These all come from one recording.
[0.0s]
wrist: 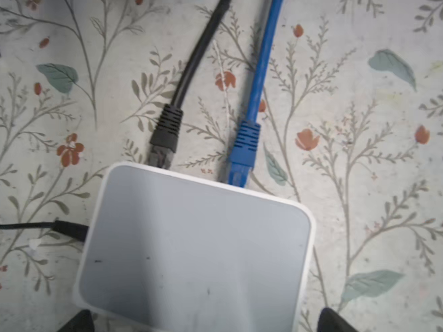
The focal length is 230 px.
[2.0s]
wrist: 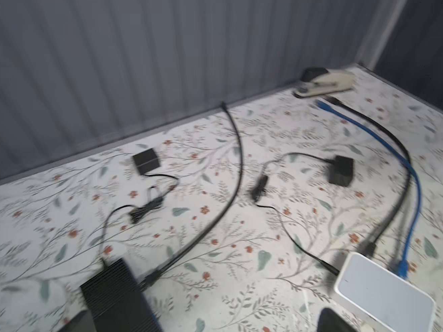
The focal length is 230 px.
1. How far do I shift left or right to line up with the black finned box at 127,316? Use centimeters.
left by 9.8
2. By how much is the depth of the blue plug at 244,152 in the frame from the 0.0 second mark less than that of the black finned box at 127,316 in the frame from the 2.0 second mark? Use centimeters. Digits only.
18.0
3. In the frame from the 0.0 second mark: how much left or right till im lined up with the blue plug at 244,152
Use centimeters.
right by 2.1
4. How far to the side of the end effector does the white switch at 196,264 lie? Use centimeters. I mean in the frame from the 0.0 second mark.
left by 0.3
